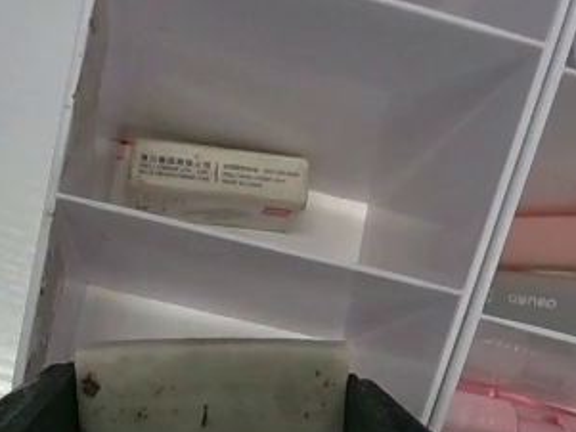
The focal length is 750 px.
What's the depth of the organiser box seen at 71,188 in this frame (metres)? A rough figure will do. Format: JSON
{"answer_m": 0.17}
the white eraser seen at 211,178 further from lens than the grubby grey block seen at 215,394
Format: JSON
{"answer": true}
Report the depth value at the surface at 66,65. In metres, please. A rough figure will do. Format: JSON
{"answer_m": 0.26}
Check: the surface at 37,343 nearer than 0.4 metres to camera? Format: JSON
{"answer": true}
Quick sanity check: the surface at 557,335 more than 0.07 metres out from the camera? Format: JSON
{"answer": true}
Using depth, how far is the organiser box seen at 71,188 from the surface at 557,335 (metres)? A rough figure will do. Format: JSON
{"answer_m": 0.12}
